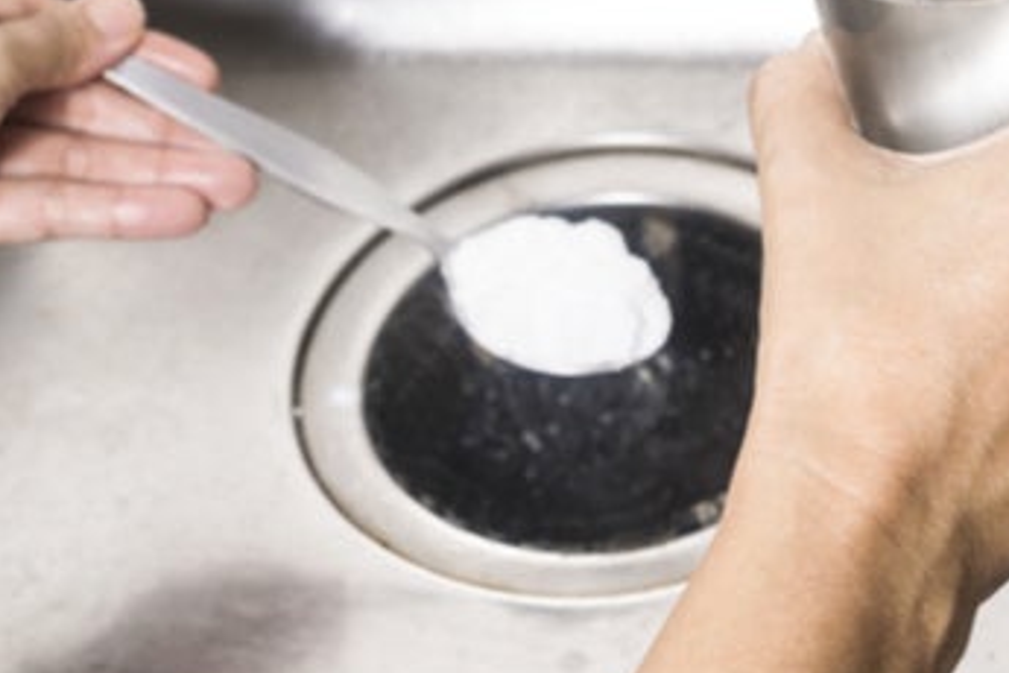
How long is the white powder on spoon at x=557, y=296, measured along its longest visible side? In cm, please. 5.8 cm
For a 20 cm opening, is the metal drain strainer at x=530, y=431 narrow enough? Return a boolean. true
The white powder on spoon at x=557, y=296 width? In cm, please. 3.8 cm
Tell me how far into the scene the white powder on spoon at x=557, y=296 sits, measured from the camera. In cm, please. 89.2 cm
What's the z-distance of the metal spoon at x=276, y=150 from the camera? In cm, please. 90.1 cm
